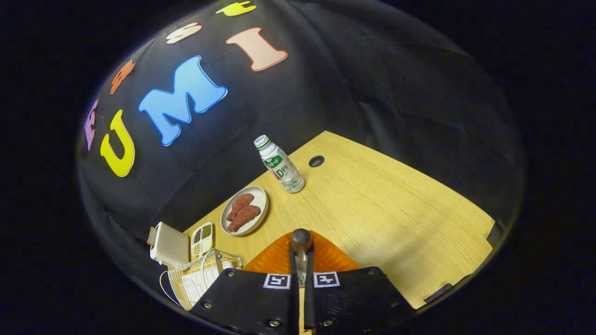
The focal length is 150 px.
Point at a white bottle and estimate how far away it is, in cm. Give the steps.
Location: (281, 165)
Edge pixels: (270, 171), (288, 156)
Size in pixels = √((288 − 270)² + (171 − 156)²) = 23 px
Physical size ≈ 6.0 cm
Distance from the camera = focal length × physical size ÷ size in pixels = 150 × 6.0 ÷ 23 = 39.1 cm
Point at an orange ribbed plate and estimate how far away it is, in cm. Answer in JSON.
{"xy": [274, 257], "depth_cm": 9.3}
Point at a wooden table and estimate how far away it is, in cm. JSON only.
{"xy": [396, 209], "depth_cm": 25.5}
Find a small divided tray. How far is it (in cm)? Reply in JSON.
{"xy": [202, 237], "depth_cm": 43.9}
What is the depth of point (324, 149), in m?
0.56
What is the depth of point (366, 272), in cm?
6.5
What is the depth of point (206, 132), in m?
0.49
